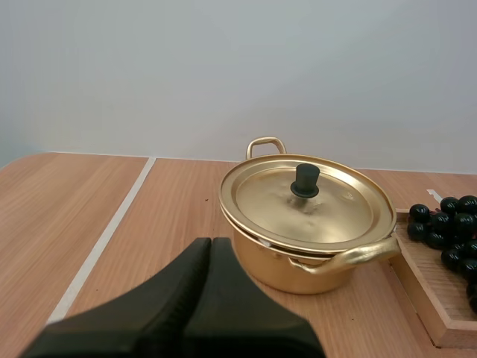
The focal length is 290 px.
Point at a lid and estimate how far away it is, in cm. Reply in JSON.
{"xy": [272, 195], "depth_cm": 28.5}
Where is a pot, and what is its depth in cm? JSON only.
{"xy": [310, 219], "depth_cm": 25.5}
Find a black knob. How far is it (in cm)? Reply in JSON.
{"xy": [303, 186], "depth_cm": 27.9}
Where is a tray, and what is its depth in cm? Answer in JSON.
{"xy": [434, 289], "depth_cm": 27.5}
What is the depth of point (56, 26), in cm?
39.5
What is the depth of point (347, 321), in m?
0.253
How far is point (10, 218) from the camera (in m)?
0.351
